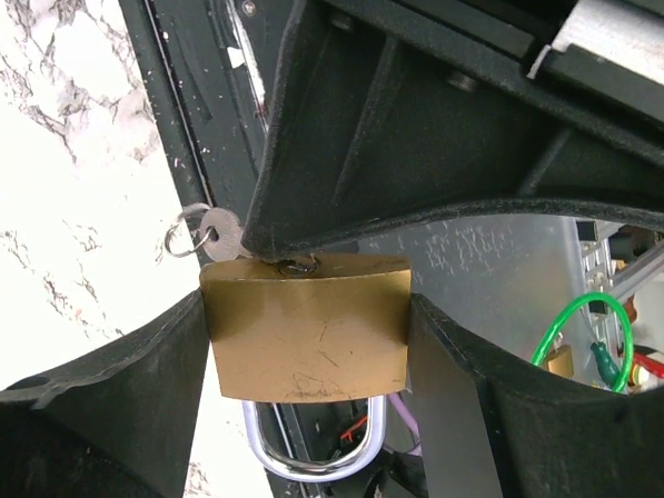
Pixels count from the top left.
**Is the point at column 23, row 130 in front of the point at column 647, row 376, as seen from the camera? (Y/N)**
Y

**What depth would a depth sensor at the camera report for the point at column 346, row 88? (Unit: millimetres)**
105 millimeters

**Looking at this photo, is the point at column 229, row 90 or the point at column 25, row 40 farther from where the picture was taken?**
the point at column 229, row 90

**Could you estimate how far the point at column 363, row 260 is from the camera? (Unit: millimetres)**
143 millimeters

